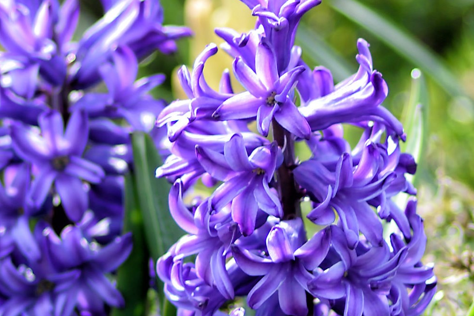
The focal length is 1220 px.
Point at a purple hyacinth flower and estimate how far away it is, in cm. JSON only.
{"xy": [58, 160], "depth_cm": 31.9}
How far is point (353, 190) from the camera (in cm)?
27.8
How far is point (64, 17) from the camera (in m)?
0.34
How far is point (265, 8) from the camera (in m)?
0.28
